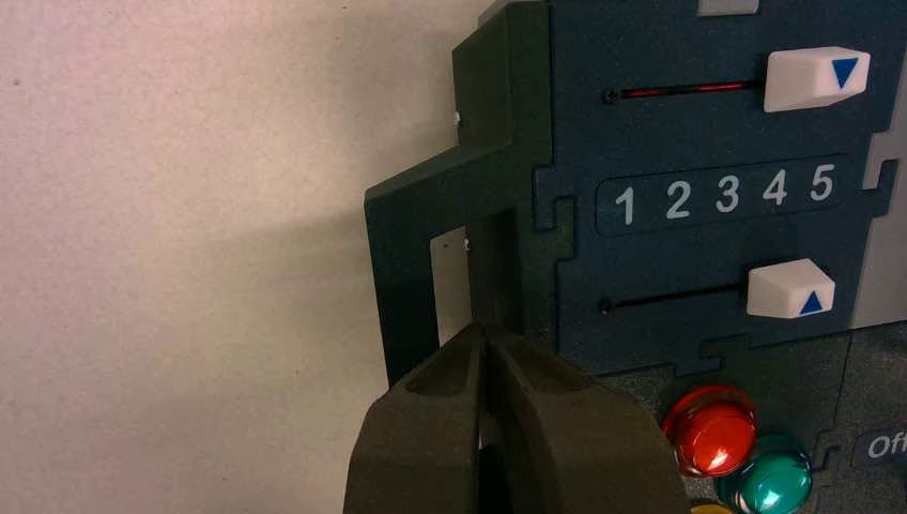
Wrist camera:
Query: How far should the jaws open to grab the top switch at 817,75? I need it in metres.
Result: 0.016 metres.
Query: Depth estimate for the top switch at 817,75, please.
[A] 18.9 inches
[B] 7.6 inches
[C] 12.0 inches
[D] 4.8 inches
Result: [D] 4.8 inches
